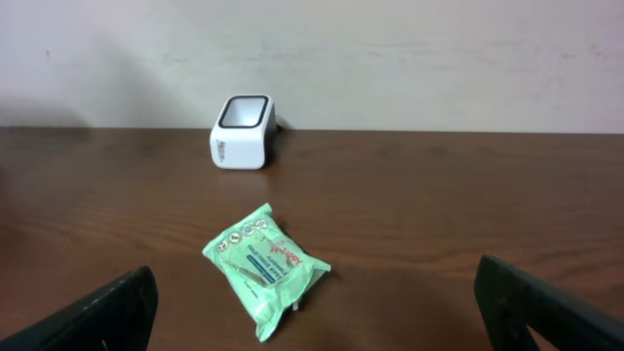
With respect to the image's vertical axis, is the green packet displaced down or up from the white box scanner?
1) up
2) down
2)
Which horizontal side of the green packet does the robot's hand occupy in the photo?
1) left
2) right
2)
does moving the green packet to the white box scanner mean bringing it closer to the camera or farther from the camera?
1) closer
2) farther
2)
